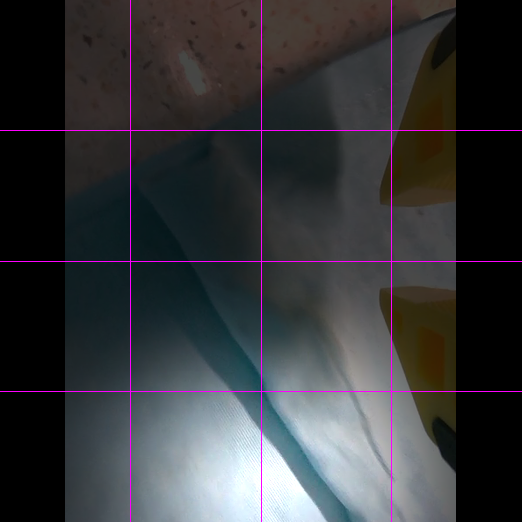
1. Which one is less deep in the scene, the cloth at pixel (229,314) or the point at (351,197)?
the cloth at pixel (229,314)
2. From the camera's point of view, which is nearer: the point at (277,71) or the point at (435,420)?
the point at (435,420)
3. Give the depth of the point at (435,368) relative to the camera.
roughly 7.1 centimeters
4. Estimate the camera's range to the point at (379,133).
roughly 11.8 centimeters
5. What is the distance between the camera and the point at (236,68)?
roughly 8.6 centimeters
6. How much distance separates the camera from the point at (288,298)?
roughly 10.1 centimeters
